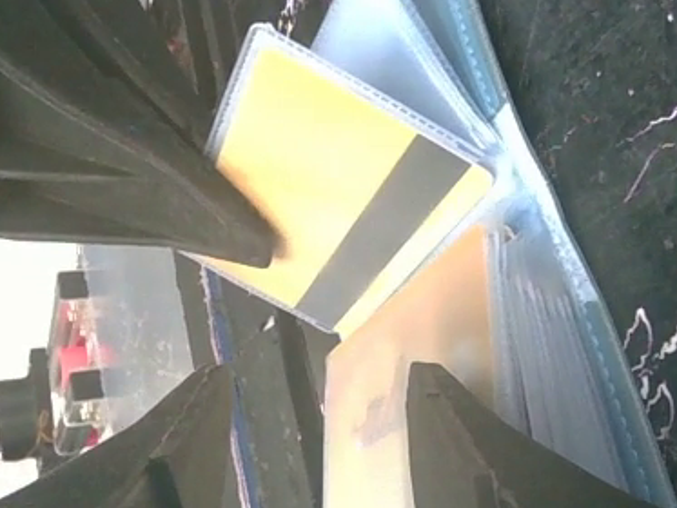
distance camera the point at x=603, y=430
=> 13.7 cm.
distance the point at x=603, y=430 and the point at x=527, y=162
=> 5.4 cm.
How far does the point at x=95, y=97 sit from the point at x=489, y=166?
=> 8.6 cm.
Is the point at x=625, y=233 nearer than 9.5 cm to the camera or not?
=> No.
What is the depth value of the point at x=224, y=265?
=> 22.1 cm.
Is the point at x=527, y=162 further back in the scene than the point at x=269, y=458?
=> No.
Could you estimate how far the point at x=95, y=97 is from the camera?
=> 17.2 cm.
